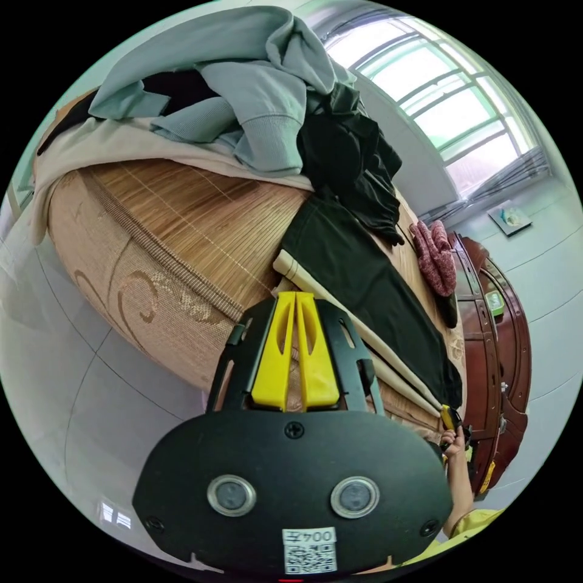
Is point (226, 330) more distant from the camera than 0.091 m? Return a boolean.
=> True
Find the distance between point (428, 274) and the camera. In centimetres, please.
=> 70.0 cm.
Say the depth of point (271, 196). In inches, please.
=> 10.0 in.
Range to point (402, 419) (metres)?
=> 0.284 m.
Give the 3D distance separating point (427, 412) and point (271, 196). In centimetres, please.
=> 70.8 cm.
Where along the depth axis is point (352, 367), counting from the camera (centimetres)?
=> 7.1 cm.
